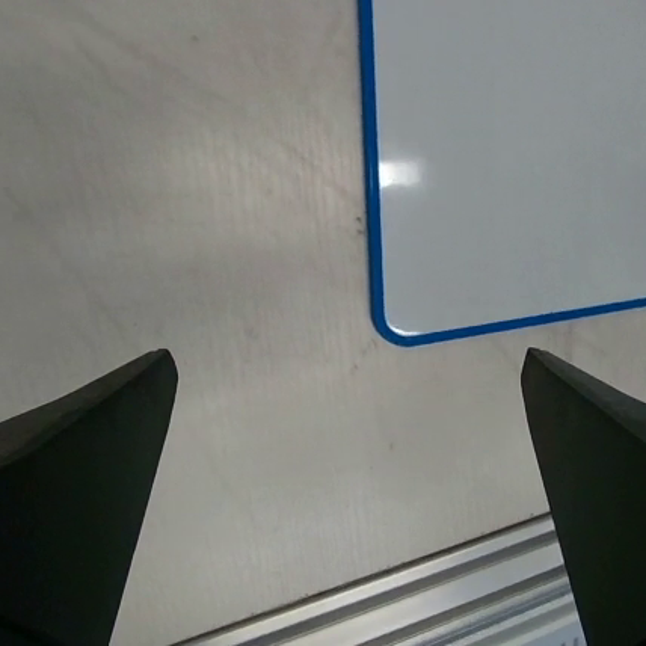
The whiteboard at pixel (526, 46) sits 231 millimeters from the gripper's fingertips.
